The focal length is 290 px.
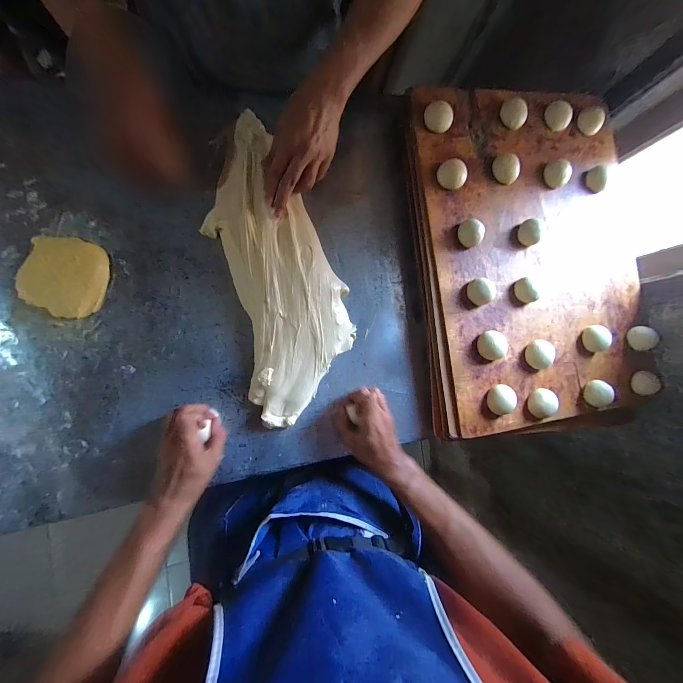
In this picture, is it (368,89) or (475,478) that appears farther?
(475,478)

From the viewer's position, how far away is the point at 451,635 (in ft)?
0.73

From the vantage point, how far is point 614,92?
0.60 metres

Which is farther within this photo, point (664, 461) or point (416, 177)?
point (664, 461)

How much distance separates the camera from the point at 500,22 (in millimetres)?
834

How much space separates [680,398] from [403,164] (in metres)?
0.66

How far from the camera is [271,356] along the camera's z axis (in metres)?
0.44

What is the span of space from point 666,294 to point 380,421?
59.7 cm

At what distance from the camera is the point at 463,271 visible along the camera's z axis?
487 millimetres

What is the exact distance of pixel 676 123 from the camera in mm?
569

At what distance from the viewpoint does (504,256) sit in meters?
0.51

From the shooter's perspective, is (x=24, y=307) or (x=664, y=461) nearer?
(x=24, y=307)

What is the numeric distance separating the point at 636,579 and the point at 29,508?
1185 mm

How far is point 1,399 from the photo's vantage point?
0.39 meters

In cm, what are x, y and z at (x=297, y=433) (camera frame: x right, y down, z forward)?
(-7.1, 14.7, 46.0)

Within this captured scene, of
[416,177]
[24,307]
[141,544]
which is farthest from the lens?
[416,177]

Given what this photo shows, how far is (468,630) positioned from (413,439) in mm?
250

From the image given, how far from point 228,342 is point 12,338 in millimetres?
274

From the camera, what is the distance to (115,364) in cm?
41.0

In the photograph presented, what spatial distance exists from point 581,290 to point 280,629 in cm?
65.7

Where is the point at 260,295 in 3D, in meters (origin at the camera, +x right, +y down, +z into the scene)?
(-0.121, -0.069, 0.432)

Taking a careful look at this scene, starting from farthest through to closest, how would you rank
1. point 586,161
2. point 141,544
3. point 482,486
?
point 482,486 → point 586,161 → point 141,544

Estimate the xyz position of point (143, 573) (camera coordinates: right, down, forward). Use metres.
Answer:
(-0.223, 0.262, 0.326)
